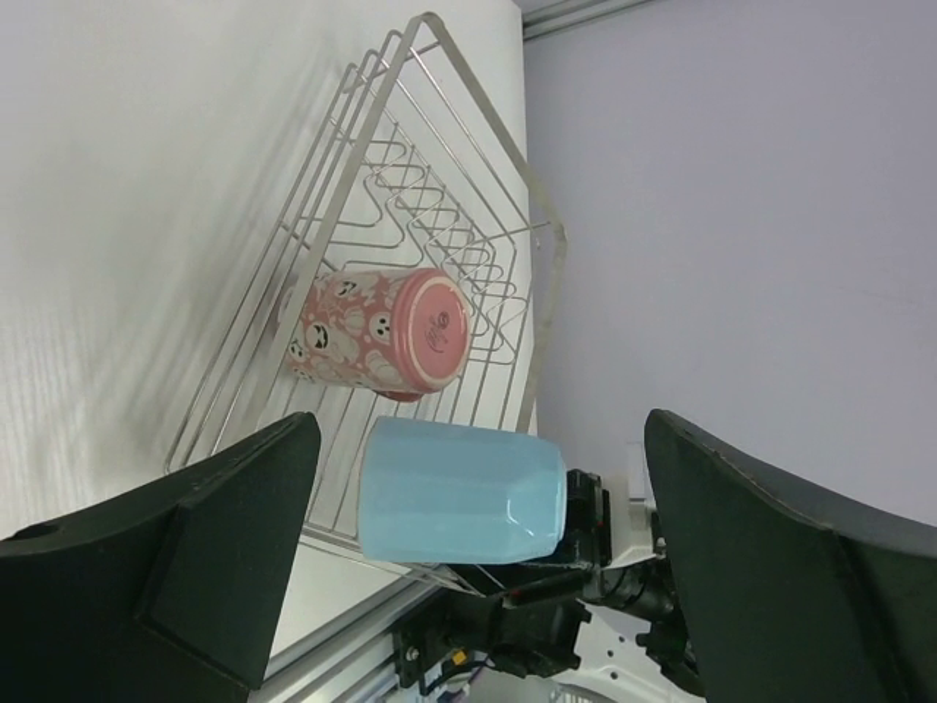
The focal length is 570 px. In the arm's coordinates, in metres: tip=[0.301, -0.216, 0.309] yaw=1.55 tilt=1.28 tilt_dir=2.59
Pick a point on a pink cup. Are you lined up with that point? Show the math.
Pink cup: pixel (378, 330)
Spot straight below the gripper: (10, 420)
Gap right in the image ≈ 0.146 m
Gap up in the image ≈ 0.056 m
Image right, in the arm's axes = (cos(yaw), sin(yaw)) = (cos(1.55), sin(1.55)) = (0.021, 1.000)
Image up, in the arm's axes = (-sin(yaw), cos(yaw)) = (-1.000, 0.021)
Move = gap right × image right + gap up × image up = 0.146 × (0.021, 1.000) + 0.056 × (-1.000, 0.021) = (-0.053, 0.147) m
New position = tip + move = (0.301, -0.216) + (-0.053, 0.147) = (0.248, -0.069) m
Distance to move = √((-0.053)² + 0.147²) = 0.156 m
Lined up (within 0.02 m)? 0.156 ≥ 0.02, so no
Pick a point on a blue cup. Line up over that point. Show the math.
Blue cup: pixel (454, 494)
Spot straight below the gripper: (10, 420)
Gap right in the image ≈ 0.130 m
Gap up in the image ≈ -0.039 m
Image right, in the arm's axes = (cos(yaw), sin(yaw)) = (cos(1.55), sin(1.55)) = (0.021, 1.000)
Image up, in the arm's axes = (-sin(yaw), cos(yaw)) = (-1.000, 0.021)
Move = gap right × image right + gap up × image up = 0.130 × (0.021, 1.000) + (-0.039) × (-1.000, 0.021) = (0.042, 0.129) m
New position = tip + move = (0.301, -0.216) + (0.042, 0.129) = (0.343, -0.087) m
Distance to move = √(0.042² + 0.129²) = 0.136 m
Lined up to begin with (within 0.02 m)? 0.136 ≥ 0.02, so no
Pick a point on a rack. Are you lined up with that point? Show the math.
Rack: pixel (375, 201)
Spot straight below the gripper: (10, 420)
Gap right in the image ≈ 0.272 m
Gap up in the image ≈ 0.206 m
Image right, in the arm's axes = (cos(yaw), sin(yaw)) = (cos(1.55), sin(1.55)) = (0.021, 1.000)
Image up, in the arm's axes = (-sin(yaw), cos(yaw)) = (-1.000, 0.021)
Move = gap right × image right + gap up × image up = 0.272 × (0.021, 1.000) + 0.206 × (-1.000, 0.021) = (-0.200, 0.276) m
New position = tip + move = (0.301, -0.216) + (-0.200, 0.276) = (0.101, 0.060) m
Distance to move = √((-0.200)² + 0.276²) = 0.341 m
Lined up (within 0.02 m)? 0.341 ≥ 0.02, so no
